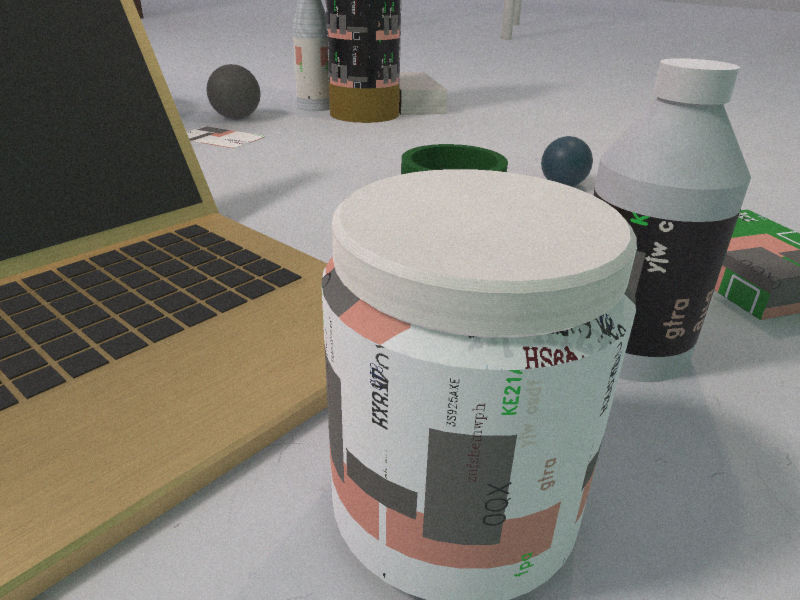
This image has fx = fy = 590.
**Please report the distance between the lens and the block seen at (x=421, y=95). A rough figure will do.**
75 cm

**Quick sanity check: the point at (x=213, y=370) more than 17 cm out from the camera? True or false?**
true

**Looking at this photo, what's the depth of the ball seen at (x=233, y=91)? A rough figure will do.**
68 cm

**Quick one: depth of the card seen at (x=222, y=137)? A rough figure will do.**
64 cm

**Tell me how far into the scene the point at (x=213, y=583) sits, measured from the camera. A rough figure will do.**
19 cm

